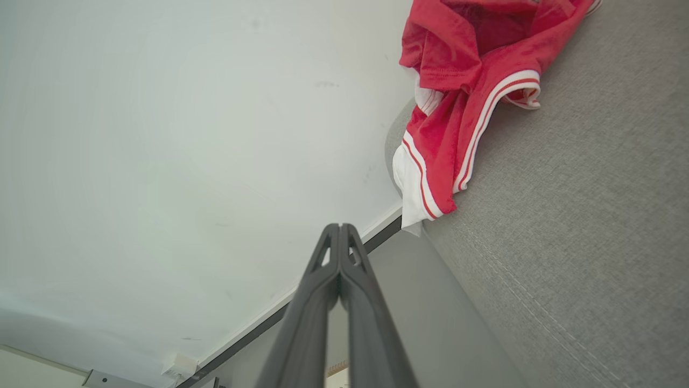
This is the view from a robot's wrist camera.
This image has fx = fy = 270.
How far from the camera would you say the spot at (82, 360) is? The spot at (82, 360) sits about 892 millimetres away.
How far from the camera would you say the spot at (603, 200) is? The spot at (603, 200) sits about 154 millimetres away.
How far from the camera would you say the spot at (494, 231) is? The spot at (494, 231) sits about 212 millimetres away.
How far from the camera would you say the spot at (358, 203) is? The spot at (358, 203) sits about 710 millimetres away.
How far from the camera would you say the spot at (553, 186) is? The spot at (553, 186) sits about 183 millimetres away.
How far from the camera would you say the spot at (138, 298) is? The spot at (138, 298) sits about 780 millimetres away.
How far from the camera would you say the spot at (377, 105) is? About 578 millimetres from the camera.
